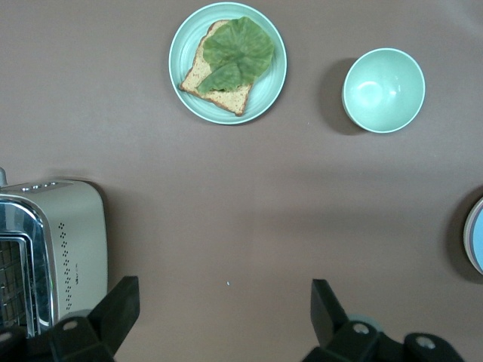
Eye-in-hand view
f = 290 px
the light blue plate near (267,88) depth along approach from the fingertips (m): 0.363
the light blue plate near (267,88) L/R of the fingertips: right
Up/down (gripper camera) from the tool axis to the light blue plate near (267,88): up
